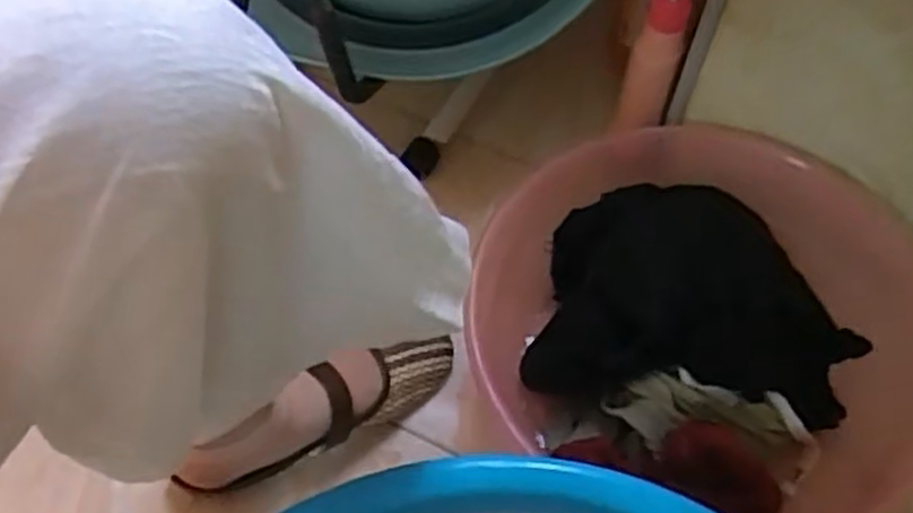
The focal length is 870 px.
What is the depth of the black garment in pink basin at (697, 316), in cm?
73.6
